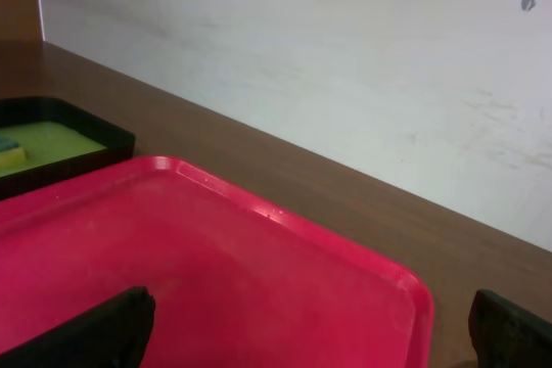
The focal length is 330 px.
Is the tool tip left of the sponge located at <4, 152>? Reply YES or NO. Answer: NO.
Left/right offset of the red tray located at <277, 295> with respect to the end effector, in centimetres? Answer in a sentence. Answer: Lining my fingers up with the red tray located at <277, 295> takes a sideways move of 3.2 centimetres left.
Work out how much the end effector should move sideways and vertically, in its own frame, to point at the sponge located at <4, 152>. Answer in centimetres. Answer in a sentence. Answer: In the gripper frame, pointing the fingers straight at the sponge located at <4, 152> calls for a shift of 34.4 centimetres left and 5.1 centimetres down.
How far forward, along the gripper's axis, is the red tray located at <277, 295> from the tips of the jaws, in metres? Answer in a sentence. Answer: Ignoring sideways offset, the red tray located at <277, 295> is ahead of the fingertips along the gripper's axis by 0.174 metres.
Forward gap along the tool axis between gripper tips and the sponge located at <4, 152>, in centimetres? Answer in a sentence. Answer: Depth-wise, along the approach, the sponge located at <4, 152> lies in front of the fingers by 27.5 centimetres.
